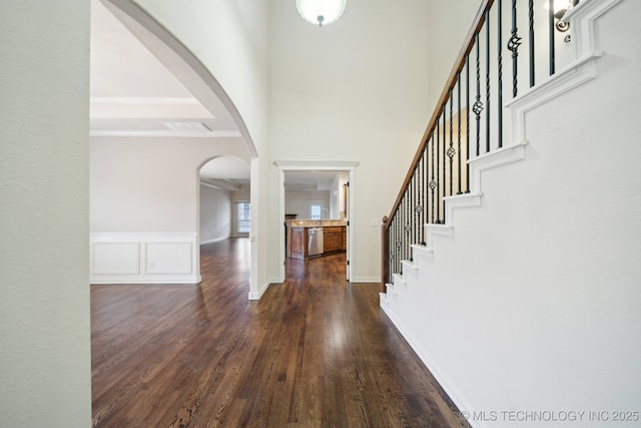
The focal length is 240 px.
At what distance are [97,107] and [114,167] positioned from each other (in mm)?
1076

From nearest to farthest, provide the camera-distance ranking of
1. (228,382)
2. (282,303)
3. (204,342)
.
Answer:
(228,382) → (204,342) → (282,303)

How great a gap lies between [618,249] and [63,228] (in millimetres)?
1713

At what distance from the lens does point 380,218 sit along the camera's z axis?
434 centimetres

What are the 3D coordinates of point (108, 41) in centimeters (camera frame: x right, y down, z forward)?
(-200, -162, 228)

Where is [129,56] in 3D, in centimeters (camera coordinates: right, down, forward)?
(-195, -161, 248)

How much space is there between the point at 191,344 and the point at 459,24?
5.13 metres

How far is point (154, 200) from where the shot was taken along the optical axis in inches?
165

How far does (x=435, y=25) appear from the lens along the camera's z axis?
4090 mm

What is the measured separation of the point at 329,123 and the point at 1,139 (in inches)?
160

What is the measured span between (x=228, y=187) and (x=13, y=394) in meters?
12.4

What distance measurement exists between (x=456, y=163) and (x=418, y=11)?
281 cm

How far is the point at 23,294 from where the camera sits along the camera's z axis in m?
0.67

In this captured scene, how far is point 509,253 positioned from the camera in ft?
3.63

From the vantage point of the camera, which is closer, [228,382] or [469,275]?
[469,275]

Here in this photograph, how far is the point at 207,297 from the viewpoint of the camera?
11.4 ft

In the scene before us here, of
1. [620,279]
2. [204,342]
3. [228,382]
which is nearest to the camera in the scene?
[620,279]

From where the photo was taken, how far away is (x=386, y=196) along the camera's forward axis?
432 cm

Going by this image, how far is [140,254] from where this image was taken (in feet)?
13.6

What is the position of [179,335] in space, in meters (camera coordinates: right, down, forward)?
(-1.37, 1.18, 2.36)

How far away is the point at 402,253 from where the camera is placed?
2.86 metres

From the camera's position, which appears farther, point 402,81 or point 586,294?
point 402,81

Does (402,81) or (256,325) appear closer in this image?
(256,325)
